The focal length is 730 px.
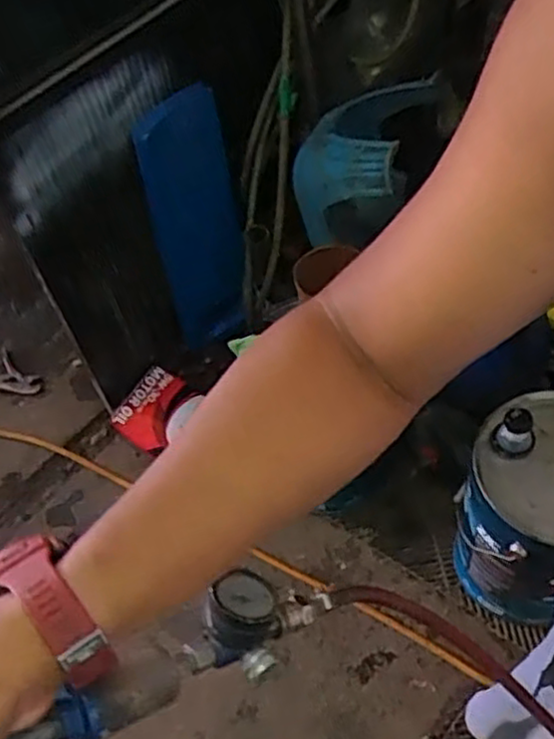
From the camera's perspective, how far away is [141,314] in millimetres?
1613

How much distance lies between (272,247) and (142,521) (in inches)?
43.94

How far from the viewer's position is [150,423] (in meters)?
1.63

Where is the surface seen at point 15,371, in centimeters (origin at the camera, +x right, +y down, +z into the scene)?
(-66.3, 0.8, 187.2)

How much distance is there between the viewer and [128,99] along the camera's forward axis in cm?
133.5

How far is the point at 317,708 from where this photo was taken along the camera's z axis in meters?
1.32

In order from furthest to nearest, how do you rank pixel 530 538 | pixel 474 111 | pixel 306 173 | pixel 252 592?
pixel 306 173 → pixel 530 538 → pixel 252 592 → pixel 474 111

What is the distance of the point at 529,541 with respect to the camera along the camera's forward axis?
3.670ft

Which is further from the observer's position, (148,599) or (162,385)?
(162,385)

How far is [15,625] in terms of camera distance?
1.029 feet

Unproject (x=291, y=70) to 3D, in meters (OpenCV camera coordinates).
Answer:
(0.028, -0.567, 1.420)

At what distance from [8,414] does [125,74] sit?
0.91 metres

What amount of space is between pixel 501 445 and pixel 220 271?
825 mm

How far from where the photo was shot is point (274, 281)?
4.889 feet

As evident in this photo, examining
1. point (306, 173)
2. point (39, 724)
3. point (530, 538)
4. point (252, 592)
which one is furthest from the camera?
point (306, 173)

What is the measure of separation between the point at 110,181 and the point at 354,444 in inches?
43.80

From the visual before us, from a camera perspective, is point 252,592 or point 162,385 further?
point 162,385

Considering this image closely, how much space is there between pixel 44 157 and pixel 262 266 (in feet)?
1.43

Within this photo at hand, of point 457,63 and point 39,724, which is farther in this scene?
point 457,63

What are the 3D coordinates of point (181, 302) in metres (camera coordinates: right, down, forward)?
(-0.216, -0.152, 1.679)

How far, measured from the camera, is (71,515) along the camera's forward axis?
1.62 m

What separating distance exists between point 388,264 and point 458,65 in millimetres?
1161

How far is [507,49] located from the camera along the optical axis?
0.909 ft
